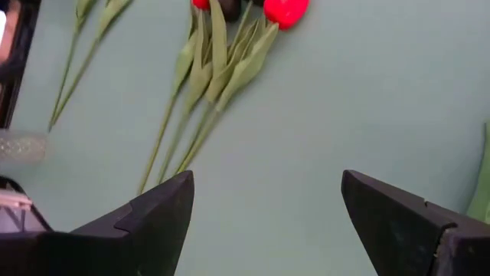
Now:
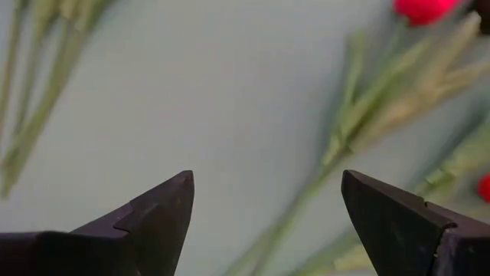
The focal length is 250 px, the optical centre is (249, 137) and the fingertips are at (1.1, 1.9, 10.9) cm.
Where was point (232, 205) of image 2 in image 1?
out of view
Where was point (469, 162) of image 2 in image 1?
out of view
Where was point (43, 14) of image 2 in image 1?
[190, 101]
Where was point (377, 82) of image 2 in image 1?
out of view
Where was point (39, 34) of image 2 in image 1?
[186, 113]
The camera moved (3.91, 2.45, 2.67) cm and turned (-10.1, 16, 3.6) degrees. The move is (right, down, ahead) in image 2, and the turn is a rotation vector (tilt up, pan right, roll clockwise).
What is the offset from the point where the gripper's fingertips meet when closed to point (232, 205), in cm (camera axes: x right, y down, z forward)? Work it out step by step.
In image 1: out of view, so can't triangulate
Depth ≈ 22.0 cm
Right of the camera = (x − centre x) × depth ÷ focal length = (232 − 249) × 22.0 ÷ 250 = -1.5 cm
Down from the camera = (y − centre y) × depth ÷ focal length = (205 − 137) × 22.0 ÷ 250 = 6.0 cm
Offset = (right, down, depth) − fingertips = (-1.5, 6.0, 22.0) − (1.1, 1.9, 10.9) = (-2.6, 4.1, 11.1) cm
Between the fingers? no
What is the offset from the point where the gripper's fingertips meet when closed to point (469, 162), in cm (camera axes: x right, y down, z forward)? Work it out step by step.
In image 1: out of view, so can't triangulate
Depth ≈ 17.0 cm
Right of the camera ≈ 15.2 cm
Down from the camera ≈ 1.7 cm
Offset = (right, down, depth) − fingertips = (15.2, 1.7, 17.0) − (1.1, 1.9, 10.9) = (14.1, -0.2, 6.1) cm
Between the fingers? no
